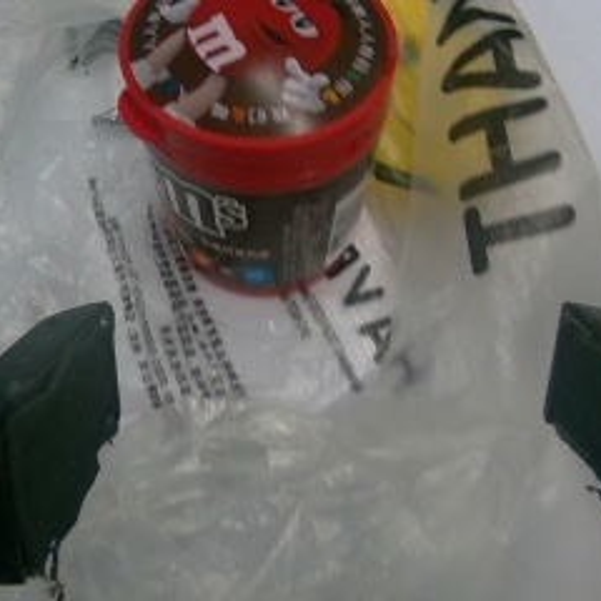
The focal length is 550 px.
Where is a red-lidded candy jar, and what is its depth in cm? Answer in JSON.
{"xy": [261, 138], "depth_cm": 11.2}
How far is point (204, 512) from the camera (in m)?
0.130
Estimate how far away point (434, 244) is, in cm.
15.9
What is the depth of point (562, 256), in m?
0.129
